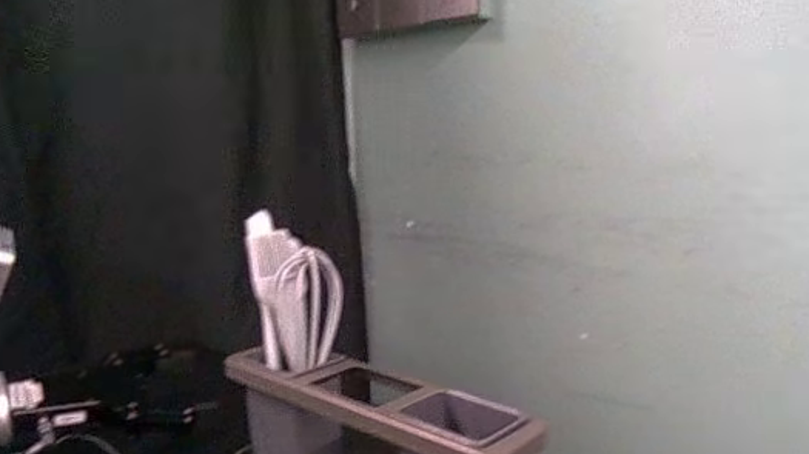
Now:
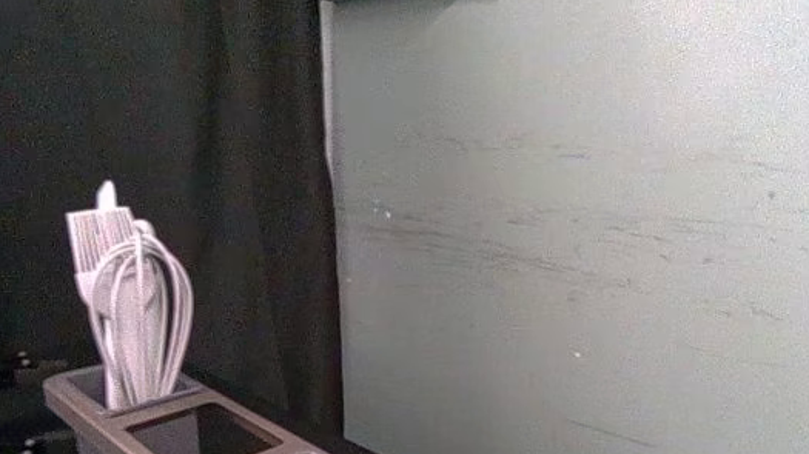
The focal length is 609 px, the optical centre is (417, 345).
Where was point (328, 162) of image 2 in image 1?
[353, 180]
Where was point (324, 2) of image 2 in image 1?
[346, 41]
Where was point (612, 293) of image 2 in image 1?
[611, 282]
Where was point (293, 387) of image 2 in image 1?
hidden
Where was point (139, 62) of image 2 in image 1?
[191, 98]
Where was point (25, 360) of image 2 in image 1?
[163, 351]
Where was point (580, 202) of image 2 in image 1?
[581, 207]
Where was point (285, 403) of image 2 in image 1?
hidden
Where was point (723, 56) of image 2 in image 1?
[695, 87]
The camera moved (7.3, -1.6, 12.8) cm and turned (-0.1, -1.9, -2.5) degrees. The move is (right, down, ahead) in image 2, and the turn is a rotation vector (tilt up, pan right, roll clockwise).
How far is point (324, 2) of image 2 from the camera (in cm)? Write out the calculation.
In image 1: (346, 41)
Lens distortion: small
Without the rotation = (346, 41) rotated by (0.1, 1.9, 2.5) degrees = (380, 38)
Shift in x = 380 - 324 = 56 px
Pixels from centre = 380 - 417 = -37 px
Depth = (focal length × move right - pixels from centre × move ahead) / shift = (609 × 7.3 - (-37) × 12.8) / 56 = (4445.7 - (-473.6)) / 56 = 4919.3 / 56 = 87.8 cm
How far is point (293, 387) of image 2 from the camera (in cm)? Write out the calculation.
In image 1: hidden, so can't triangulate
Estimated depth ≈ 104.1 cm
